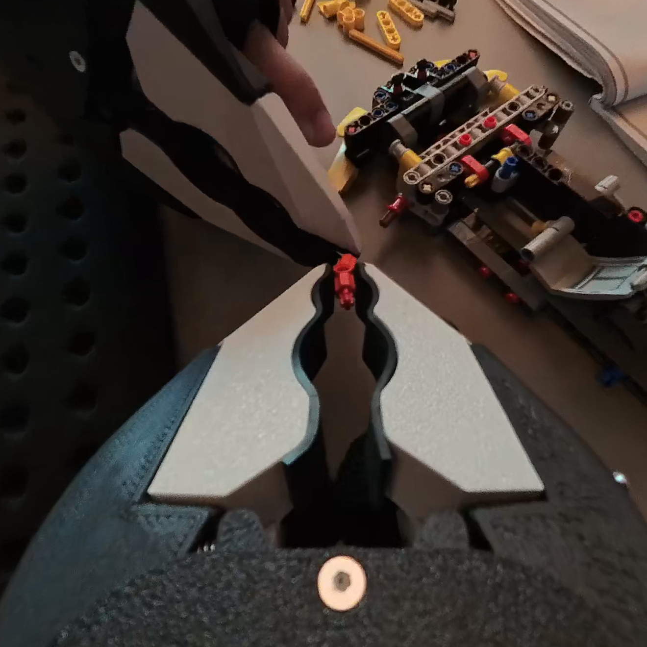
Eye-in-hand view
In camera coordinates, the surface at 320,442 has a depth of 15 centimeters.
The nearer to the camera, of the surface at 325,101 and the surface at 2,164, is the surface at 2,164.
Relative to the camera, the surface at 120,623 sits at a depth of 5 centimeters.
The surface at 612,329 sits 15 centimeters from the camera.
